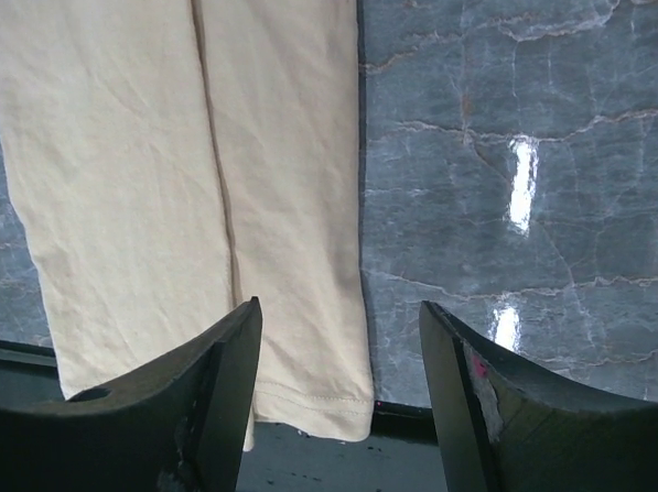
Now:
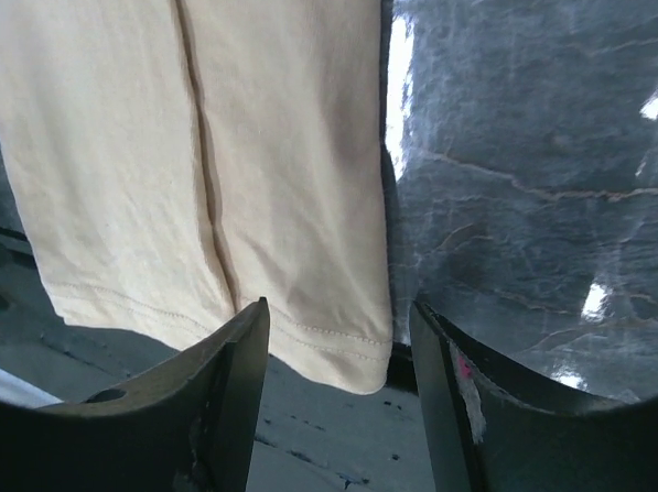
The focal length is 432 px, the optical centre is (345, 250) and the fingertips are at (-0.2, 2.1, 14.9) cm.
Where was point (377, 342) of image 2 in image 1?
[364, 401]
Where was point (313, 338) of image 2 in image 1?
[318, 404]
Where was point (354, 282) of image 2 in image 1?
[345, 360]
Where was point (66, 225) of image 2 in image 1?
[94, 335]
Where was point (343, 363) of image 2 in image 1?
[340, 420]
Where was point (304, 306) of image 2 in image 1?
[310, 382]
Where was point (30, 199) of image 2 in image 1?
[61, 317]
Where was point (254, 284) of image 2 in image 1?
[268, 370]
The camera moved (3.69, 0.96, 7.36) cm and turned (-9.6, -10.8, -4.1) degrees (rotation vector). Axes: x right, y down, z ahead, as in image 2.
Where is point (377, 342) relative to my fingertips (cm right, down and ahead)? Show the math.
Match in image 1: (364, 401)
Lens distortion: small
Corrected for the turn = (364, 401) rotated by (9.6, 10.8, 4.1) degrees = (436, 330)
Parallax in x = 436 - 377 = 59 px
Pixels from centre = 436 - 345 = 91 px
Depth = (focal length · move right - pixels from centre · move ahead) / parallax = (432 · 3.69 - 91 · 7.36) / 59 = (1594.08 - 669.76) / 59 = 924.32 / 59 = 15.7 cm
Right of the camera = (x - centre x) · depth / focal length = (377 - 345) · 15.7 / 432 = 1.2 cm
Down from the camera = (y - centre y) · depth / focal length = (342 - 250) · 15.7 / 432 = 3.3 cm
Offset = (right, down, depth) - fingertips = (1.2, 3.3, 15.7) - (-0.2, 2.1, 14.9) = (1.4, 1.2, 0.8) cm
Would the fingertips close on that exact spot? maybe
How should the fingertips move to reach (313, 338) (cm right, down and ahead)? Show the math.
Match in image 1: (318, 404)
Lens distortion: small
Corrected for the turn = (318, 404) rotated by (9.6, 10.8, 4.1) degrees = (391, 327)
Parallax in x = 391 - 313 = 78 px
Pixels from centre = 391 - 345 = 46 px
Depth = (focal length · move right - pixels from centre · move ahead) / parallax = (432 · 3.69 - 46 · 7.36) / 78 = (1594.08 - 338.56) / 78 = 1255.52 / 78 = 16.1 cm
Right of the camera = (x - centre x) · depth / focal length = (313 - 345) · 16.1 / 432 = -1.2 cm
Down from the camera = (y - centre y) · depth / focal length = (338 - 250) · 16.1 / 432 = 3.3 cm
Offset = (right, down, depth) - fingertips = (-1.2, 3.3, 16.1) - (-0.2, 2.1, 14.9) = (-1.0, 1.2, 1.2) cm
Would the fingertips close on that exact spot? maybe
